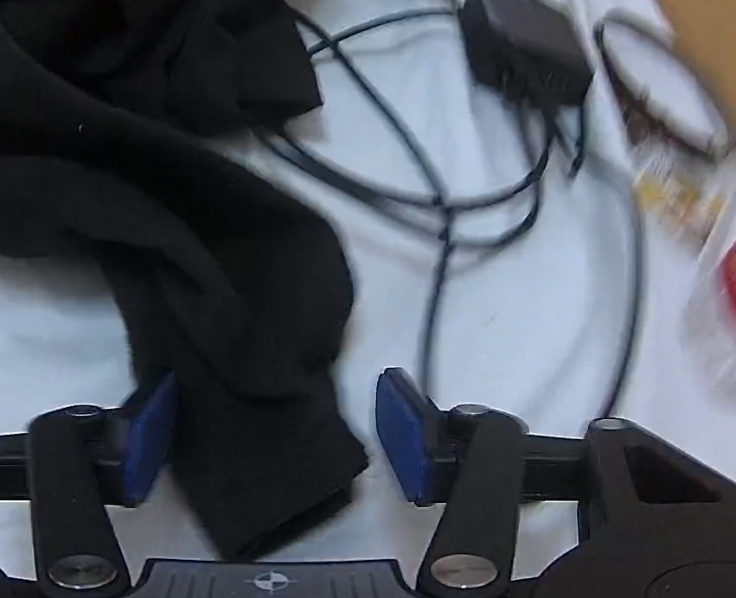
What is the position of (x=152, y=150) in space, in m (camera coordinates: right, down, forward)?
(-0.053, -0.037, 0.150)

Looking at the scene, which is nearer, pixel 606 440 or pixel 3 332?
pixel 606 440

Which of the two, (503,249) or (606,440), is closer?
(606,440)

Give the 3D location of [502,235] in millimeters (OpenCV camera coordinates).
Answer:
(47, -21, 219)

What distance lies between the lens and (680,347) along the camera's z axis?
220 millimetres

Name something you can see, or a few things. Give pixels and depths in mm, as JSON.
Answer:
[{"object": "charger", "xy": [527, 47], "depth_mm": 253}]

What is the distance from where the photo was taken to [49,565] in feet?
0.186

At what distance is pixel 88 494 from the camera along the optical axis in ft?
0.232

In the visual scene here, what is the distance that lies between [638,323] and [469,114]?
108 millimetres

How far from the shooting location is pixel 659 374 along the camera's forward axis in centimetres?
20.8

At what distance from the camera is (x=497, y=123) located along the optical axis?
0.256 m

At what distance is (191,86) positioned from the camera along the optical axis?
0.194 meters

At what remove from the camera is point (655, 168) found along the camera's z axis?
11.00 inches

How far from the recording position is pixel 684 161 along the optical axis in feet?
0.971

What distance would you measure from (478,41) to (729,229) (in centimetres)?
15.5

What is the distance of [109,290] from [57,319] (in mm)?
16

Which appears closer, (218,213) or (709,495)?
(709,495)

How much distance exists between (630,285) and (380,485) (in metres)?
0.134
